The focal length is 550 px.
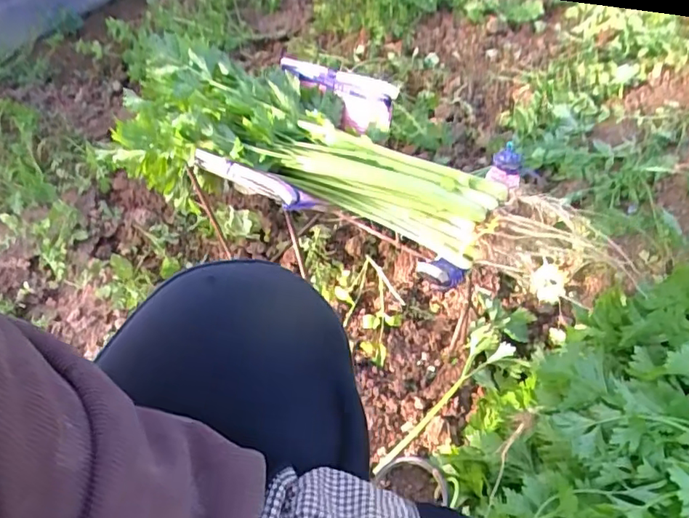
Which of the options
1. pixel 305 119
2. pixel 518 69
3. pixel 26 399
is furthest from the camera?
pixel 518 69

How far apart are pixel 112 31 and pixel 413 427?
1111 mm

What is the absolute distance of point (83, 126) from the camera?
114.9 cm

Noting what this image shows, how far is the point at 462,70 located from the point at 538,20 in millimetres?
259

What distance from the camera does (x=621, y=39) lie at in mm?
1145

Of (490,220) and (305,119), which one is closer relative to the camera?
(490,220)

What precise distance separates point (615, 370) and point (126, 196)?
821mm

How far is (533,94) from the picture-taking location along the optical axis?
1069 millimetres

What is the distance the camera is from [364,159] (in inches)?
24.52

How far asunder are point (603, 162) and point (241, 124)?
0.625 m

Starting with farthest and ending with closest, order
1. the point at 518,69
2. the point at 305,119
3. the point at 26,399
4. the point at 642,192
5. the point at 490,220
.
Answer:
the point at 518,69, the point at 642,192, the point at 305,119, the point at 490,220, the point at 26,399

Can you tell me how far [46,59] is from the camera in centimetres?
128.3

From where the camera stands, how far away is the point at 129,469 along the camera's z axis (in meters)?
0.208

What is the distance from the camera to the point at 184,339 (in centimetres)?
32.0

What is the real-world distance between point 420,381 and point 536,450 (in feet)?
0.586

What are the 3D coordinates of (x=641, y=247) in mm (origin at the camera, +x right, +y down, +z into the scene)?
(438, -17, 818)

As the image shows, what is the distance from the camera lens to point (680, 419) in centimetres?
52.6

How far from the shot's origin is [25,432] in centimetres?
18.1

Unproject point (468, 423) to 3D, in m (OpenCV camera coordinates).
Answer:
(0.153, 0.203, 0.683)

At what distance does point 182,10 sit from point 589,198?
0.991 metres

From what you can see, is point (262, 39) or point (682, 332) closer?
point (682, 332)

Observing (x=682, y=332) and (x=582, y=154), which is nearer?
(x=682, y=332)

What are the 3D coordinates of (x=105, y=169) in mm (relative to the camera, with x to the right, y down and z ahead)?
(-437, -164, 1012)
